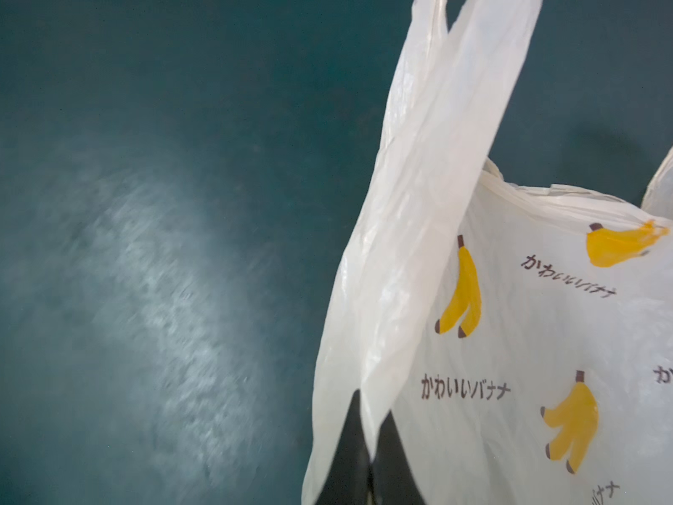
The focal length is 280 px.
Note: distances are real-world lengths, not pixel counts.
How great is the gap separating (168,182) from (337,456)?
0.18 meters

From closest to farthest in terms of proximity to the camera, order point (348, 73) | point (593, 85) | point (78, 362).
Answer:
1. point (78, 362)
2. point (348, 73)
3. point (593, 85)

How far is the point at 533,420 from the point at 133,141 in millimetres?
311

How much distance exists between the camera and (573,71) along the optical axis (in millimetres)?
226

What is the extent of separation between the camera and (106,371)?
0.18 meters

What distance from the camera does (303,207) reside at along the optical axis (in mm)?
193

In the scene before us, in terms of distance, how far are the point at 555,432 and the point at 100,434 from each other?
281 millimetres

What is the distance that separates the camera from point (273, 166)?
0.19m

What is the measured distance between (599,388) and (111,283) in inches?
12.92

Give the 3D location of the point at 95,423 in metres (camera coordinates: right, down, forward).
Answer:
(-0.132, 0.088, 0.174)

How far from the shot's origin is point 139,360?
178 millimetres

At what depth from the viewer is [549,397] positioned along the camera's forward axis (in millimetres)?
187

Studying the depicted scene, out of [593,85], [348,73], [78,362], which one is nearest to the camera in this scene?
[78,362]

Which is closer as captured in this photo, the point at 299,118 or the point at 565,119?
the point at 299,118

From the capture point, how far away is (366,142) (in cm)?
20.1

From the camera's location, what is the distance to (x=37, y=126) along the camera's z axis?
0.18m

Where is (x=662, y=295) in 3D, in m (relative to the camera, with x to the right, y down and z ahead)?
(0.240, 0.030, 0.184)

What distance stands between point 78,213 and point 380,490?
20.9 centimetres

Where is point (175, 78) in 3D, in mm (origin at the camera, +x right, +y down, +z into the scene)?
(-103, -105, 190)

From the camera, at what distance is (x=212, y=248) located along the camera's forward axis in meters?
0.19

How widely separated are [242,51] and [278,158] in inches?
2.88

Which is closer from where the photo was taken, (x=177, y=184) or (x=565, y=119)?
(x=177, y=184)
